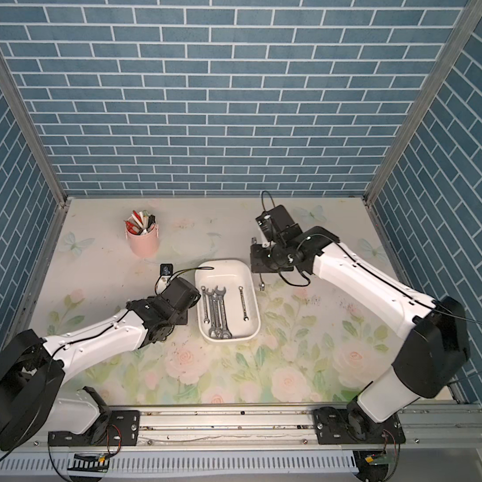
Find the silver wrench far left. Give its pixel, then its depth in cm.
(245, 317), 92.9 cm
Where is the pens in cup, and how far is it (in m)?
(141, 222), 1.031 m
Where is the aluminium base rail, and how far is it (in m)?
(231, 424), 0.766 m
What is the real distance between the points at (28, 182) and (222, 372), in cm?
83.1
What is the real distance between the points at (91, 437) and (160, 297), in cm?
31.1
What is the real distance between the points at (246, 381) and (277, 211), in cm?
45.6
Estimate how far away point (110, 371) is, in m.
0.835
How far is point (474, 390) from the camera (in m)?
0.810
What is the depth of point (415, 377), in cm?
46.5
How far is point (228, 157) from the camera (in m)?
1.129
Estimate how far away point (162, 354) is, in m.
0.865
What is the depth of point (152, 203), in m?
1.218
